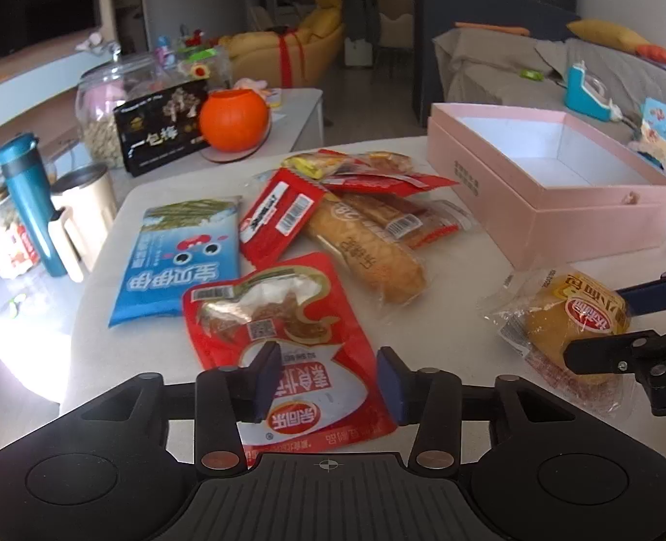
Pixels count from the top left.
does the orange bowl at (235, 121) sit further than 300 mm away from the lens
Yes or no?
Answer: yes
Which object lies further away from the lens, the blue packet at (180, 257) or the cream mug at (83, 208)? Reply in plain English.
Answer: Comparing how far the blue packet at (180, 257) and the cream mug at (83, 208) are from the camera, the farther is the cream mug.
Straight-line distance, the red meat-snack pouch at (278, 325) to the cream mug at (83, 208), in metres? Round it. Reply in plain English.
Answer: Going straight from the red meat-snack pouch at (278, 325) to the cream mug at (83, 208) covers 0.36 m.
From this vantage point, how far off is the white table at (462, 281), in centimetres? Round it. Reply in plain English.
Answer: The z-distance from the camera to the white table at (462, 281) is 24 cm.
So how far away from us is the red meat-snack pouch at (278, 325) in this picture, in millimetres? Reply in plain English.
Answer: Seen from the camera, the red meat-snack pouch at (278, 325) lies at a depth of 186 mm.
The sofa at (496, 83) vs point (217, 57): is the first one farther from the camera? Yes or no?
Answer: yes
